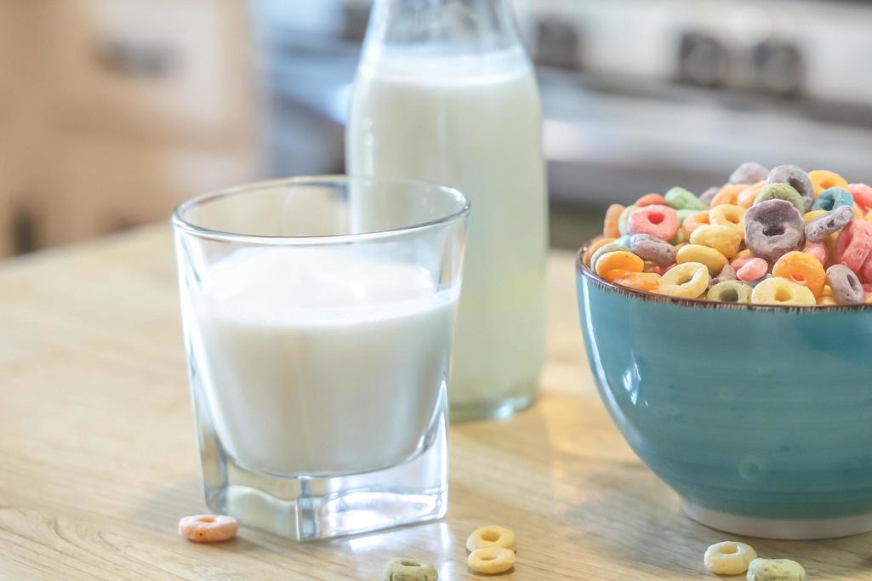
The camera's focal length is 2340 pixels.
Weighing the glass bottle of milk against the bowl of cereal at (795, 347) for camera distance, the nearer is the bowl of cereal.
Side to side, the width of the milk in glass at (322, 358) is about 80 millimeters.
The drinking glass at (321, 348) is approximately 81 millimeters in width.
